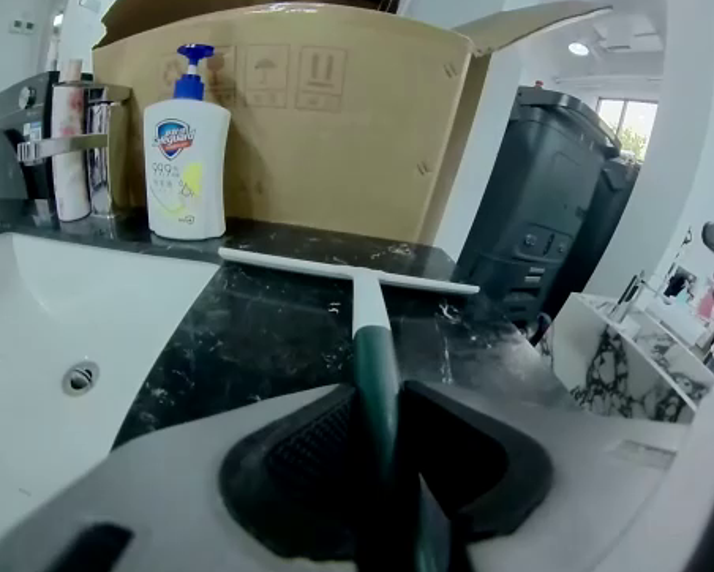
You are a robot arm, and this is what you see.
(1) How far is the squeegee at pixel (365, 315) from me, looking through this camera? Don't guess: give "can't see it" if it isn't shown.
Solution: Measured from the camera, the squeegee at pixel (365, 315) is 0.129 m away.
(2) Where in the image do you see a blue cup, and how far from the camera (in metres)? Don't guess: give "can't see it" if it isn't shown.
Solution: can't see it
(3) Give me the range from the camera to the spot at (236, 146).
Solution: From where the picture was taken, the spot at (236, 146) is about 0.248 m away.
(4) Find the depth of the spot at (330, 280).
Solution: As far as I can tell, the spot at (330, 280) is 0.222 m from the camera.
